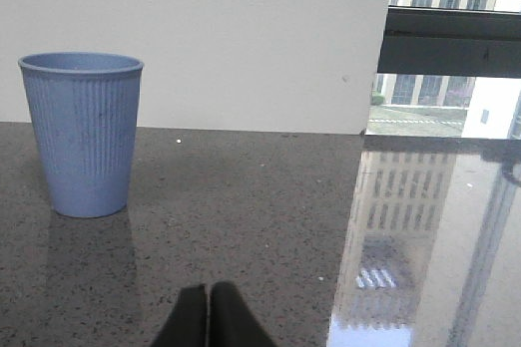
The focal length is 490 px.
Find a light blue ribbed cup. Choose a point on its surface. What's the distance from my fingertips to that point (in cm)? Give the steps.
Where the fingertips would meet: at (214, 320), depth ≈ 11.7 cm
Light blue ribbed cup: at (83, 134), depth ≈ 31.5 cm
Ahead = object depth - fingertip depth = 31.5 - 11.7 = 19.8 cm
Right of the fingertips ≈ -8.3 cm
Down from the fingertips ≈ -6.7 cm
Distance = sqrt(ahead^2 + right^2 + down^2) = sqrt(19.8^2 + (-8.3)^2 + (-6.7)^2) = 22.5 cm
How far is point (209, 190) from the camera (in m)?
0.414
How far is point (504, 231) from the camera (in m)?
0.374
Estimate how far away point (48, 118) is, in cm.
31.3
